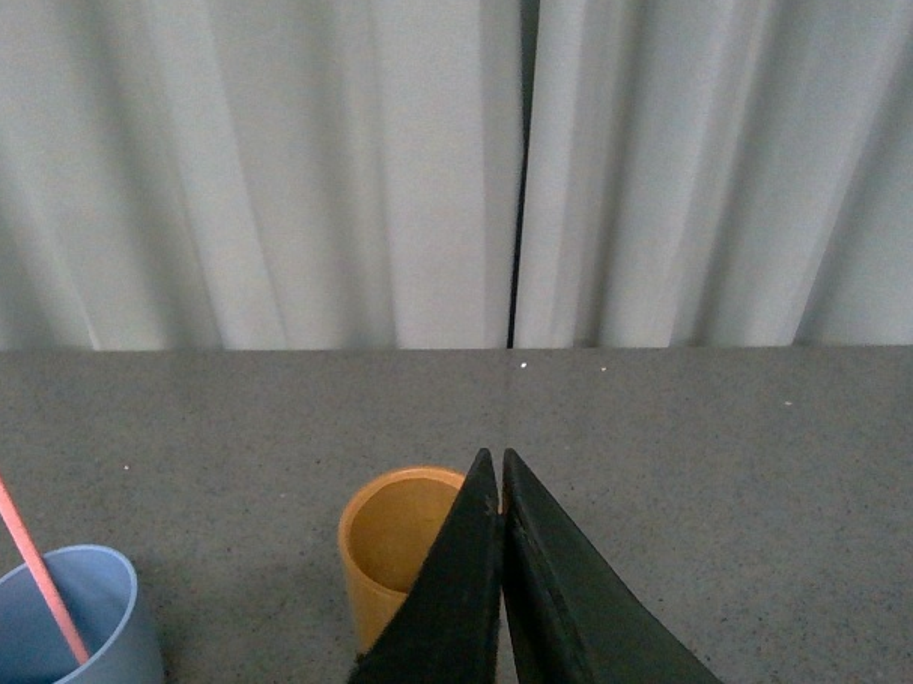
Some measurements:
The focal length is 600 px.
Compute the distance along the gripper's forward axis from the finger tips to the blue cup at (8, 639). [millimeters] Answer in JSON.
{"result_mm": 101}
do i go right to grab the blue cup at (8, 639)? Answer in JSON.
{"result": false}
